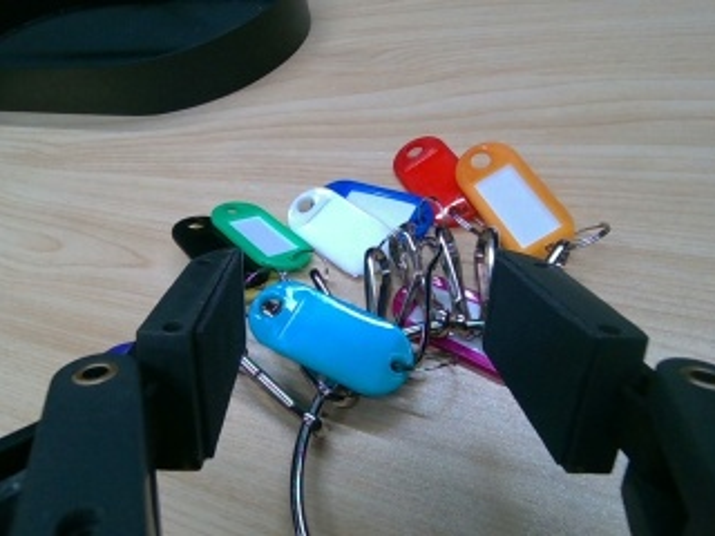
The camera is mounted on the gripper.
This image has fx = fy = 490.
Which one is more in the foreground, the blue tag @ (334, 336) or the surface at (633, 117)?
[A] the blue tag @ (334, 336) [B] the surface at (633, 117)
[A] the blue tag @ (334, 336)
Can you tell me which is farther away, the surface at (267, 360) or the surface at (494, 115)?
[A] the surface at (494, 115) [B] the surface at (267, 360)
[A] the surface at (494, 115)
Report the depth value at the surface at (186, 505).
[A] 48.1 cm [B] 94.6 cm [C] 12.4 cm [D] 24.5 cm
[C] 12.4 cm
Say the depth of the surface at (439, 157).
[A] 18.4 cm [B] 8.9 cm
[A] 18.4 cm
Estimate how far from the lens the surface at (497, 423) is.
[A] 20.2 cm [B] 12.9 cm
[B] 12.9 cm
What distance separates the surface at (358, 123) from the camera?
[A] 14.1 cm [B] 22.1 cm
[B] 22.1 cm
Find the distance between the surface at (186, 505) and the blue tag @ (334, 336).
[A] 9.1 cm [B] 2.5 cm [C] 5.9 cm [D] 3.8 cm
[C] 5.9 cm
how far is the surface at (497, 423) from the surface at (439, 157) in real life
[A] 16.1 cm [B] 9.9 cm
[B] 9.9 cm
